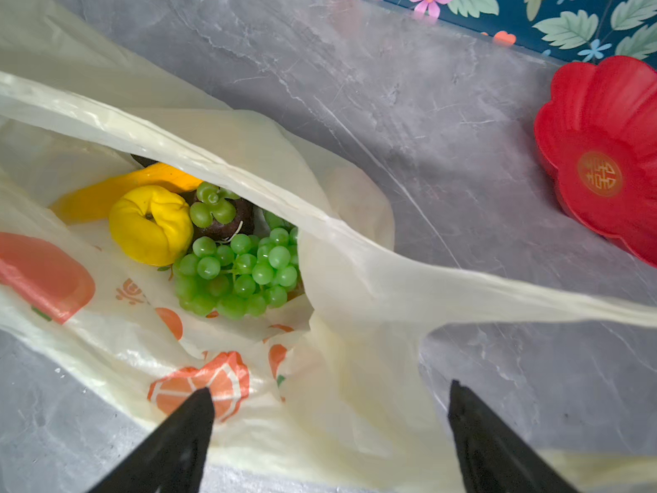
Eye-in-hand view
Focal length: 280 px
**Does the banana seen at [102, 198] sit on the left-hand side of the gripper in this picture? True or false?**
True.

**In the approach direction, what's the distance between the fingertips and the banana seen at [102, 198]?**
Around 17.9 centimeters.

